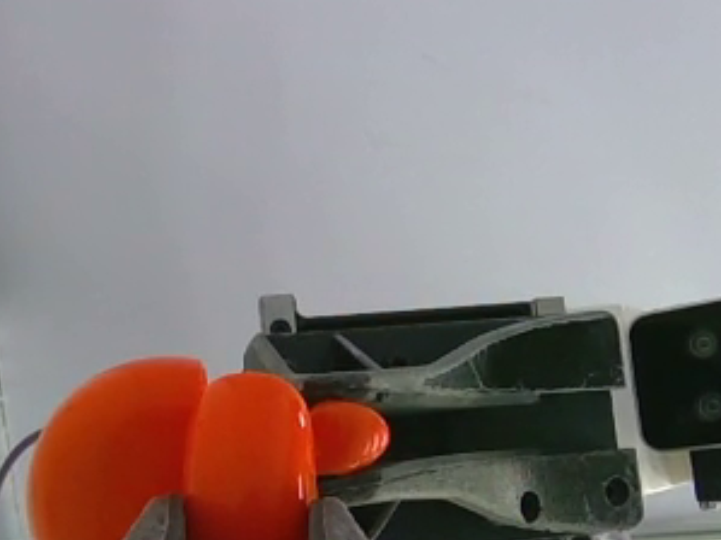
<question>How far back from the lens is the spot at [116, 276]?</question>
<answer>78.0cm</answer>
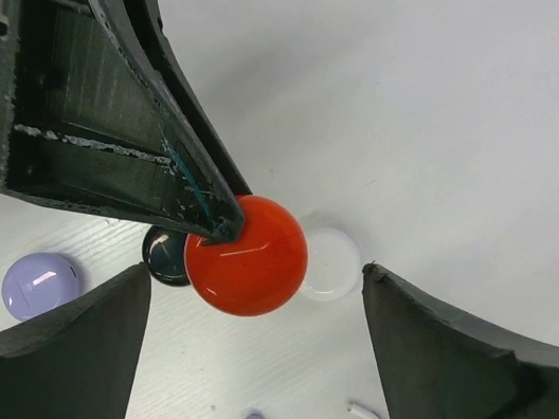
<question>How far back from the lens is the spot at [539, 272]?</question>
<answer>29.8cm</answer>
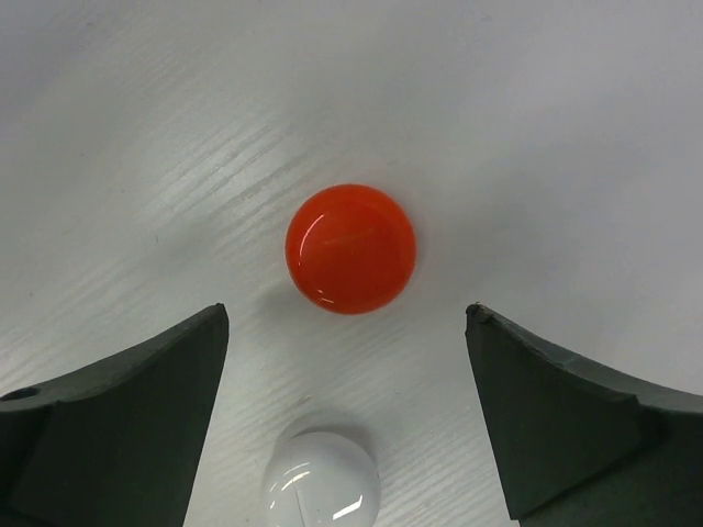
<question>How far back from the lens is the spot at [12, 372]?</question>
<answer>18.1cm</answer>
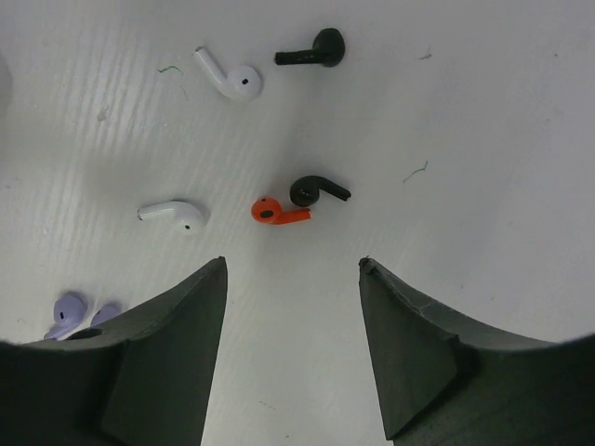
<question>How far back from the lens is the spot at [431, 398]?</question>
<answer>7.1cm</answer>
